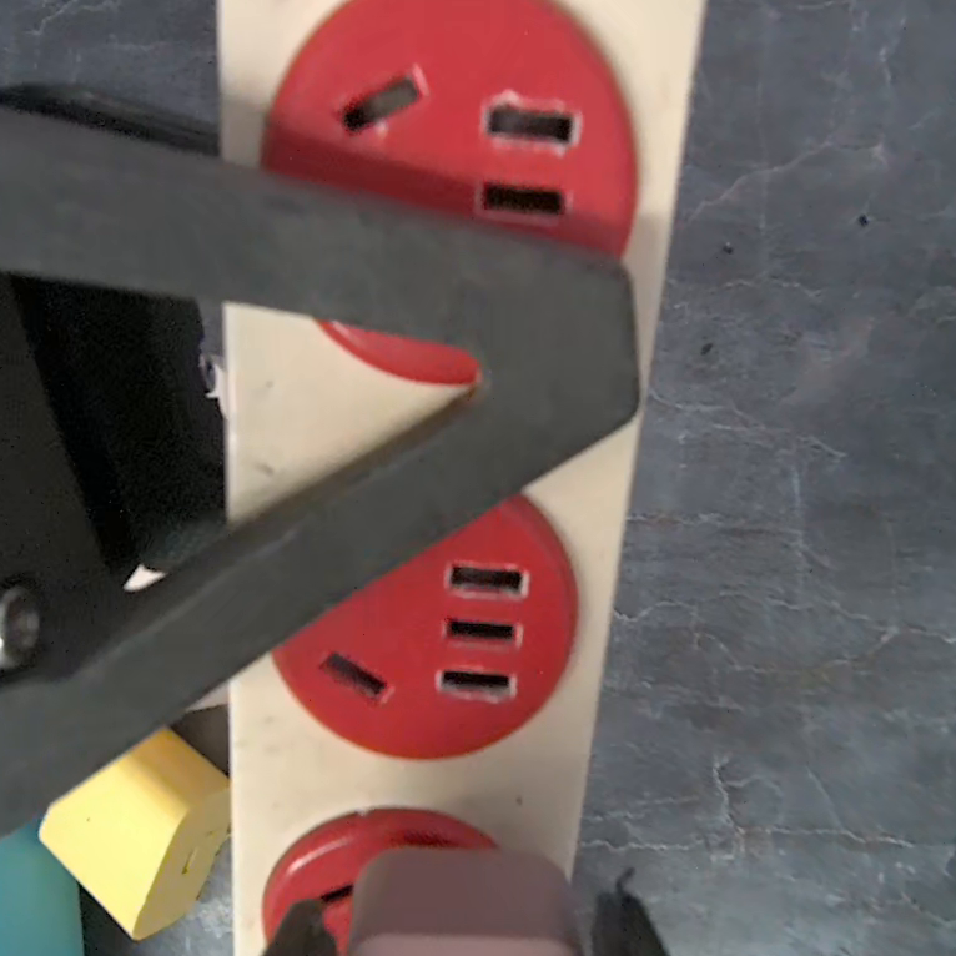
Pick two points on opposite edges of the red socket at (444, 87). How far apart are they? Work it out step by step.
Real size ≈ 3.2 cm
Edge pixels: (299, 51), (632, 134)
Size in the image = sqrt((632 - 299)^2 + (134 - 51)^2) = 343 px
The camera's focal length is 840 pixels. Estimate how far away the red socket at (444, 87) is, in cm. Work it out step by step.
Distance from the camera = focal length * real size / size in the image = 840 * 3.2 / 343 = 7.8 cm
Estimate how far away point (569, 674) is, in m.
0.094
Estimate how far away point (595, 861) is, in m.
0.209
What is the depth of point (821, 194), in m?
0.202
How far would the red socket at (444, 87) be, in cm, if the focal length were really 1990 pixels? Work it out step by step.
Distance from the camera = focal length * real size / size in the image = 1990 * 3.2 / 343 = 18.6 cm
